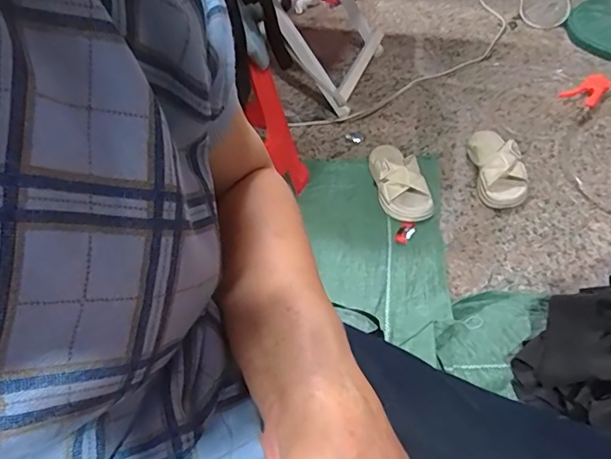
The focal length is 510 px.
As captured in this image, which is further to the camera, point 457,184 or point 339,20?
point 339,20

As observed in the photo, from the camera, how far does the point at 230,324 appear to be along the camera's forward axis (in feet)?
0.981

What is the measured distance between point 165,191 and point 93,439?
0.118 metres

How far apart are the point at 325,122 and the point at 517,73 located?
1.791 feet

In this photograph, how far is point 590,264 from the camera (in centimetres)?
94.0

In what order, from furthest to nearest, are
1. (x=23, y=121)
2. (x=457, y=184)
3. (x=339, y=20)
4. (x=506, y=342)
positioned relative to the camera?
(x=339, y=20), (x=457, y=184), (x=506, y=342), (x=23, y=121)

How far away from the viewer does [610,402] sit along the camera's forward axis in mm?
666

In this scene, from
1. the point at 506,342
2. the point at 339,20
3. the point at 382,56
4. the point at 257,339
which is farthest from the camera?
the point at 339,20

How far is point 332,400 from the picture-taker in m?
0.209

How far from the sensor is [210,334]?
293mm

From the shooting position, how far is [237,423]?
0.960ft

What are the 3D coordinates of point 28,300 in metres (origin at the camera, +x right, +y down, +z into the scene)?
(-0.099, 0.025, 0.182)

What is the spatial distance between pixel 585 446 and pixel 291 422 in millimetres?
248

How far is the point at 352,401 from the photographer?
210 mm

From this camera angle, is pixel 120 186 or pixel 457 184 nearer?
pixel 120 186

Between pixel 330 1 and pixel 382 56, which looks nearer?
pixel 382 56

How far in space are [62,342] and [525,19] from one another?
165.7 centimetres

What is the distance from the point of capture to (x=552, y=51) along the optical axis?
1.405 meters

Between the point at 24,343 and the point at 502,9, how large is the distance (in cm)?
172.7

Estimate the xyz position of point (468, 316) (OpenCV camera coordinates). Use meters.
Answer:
(0.285, 0.152, 0.890)

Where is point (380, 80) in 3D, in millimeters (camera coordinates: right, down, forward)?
(211, -418, 1433)

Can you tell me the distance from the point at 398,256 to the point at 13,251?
866 millimetres

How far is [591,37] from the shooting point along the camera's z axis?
1.425 metres
